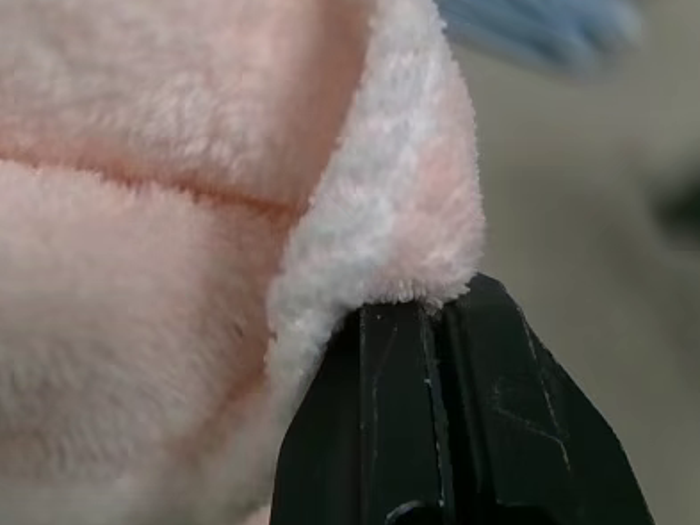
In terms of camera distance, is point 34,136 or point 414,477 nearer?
point 414,477

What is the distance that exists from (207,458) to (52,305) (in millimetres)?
26

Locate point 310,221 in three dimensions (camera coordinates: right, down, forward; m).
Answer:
(-0.004, -0.004, 0.072)

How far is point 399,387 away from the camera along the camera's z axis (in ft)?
0.218

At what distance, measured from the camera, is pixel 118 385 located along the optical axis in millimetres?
84

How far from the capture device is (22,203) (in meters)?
0.083

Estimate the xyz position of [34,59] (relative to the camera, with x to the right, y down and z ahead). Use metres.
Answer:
(-0.037, -0.024, 0.081)

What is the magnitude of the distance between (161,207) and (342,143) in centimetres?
2.7

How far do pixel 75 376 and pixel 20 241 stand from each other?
17 mm

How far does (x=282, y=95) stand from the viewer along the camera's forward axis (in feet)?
0.274

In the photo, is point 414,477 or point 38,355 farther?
point 38,355

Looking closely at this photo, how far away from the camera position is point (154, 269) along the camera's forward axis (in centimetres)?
8.5

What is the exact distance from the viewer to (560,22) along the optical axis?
0.336m

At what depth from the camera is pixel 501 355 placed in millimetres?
69

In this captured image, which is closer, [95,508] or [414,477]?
[414,477]

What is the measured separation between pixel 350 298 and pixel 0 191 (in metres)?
0.044

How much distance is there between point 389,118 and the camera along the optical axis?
73 millimetres

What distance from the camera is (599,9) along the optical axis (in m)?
0.334

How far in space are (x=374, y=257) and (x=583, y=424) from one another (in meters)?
0.025

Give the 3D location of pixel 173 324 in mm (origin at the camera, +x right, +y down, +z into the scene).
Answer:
(-21, 7, 84)

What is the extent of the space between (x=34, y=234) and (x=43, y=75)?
1.9 cm
